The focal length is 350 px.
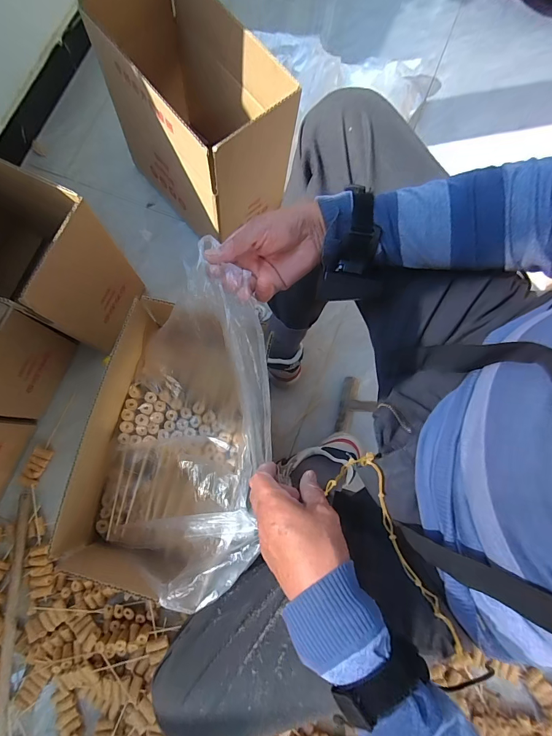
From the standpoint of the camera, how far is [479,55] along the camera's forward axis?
1.115 m

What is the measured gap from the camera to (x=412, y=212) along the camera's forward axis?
366mm

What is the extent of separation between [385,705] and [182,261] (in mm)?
876

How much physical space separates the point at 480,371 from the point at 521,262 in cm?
12.2

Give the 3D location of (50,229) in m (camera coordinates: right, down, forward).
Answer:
(-0.536, -0.322, 0.782)

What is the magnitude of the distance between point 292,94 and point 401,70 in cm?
62.4

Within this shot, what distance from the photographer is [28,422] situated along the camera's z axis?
702mm

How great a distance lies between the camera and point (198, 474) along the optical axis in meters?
0.446

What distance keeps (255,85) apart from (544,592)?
81.8cm

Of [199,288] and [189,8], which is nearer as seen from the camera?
[199,288]

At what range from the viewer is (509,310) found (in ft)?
1.359

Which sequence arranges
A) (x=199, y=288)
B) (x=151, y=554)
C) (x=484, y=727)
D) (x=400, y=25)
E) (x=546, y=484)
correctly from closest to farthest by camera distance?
(x=546, y=484) → (x=199, y=288) → (x=151, y=554) → (x=484, y=727) → (x=400, y=25)

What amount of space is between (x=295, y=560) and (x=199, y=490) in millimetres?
191

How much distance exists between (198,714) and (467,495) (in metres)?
0.352

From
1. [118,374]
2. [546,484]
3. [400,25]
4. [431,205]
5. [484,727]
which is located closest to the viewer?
[546,484]

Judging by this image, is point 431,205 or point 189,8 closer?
point 431,205

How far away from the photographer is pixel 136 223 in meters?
0.850

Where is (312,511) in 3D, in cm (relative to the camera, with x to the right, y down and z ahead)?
(3.0, 13.2, 31.4)

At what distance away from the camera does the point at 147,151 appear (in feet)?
2.518

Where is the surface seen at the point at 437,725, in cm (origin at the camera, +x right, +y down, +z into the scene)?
(10.0, 22.8, 22.1)

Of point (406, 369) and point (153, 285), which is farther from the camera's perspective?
point (153, 285)

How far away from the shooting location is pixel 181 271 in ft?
2.840

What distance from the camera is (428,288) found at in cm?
43.1
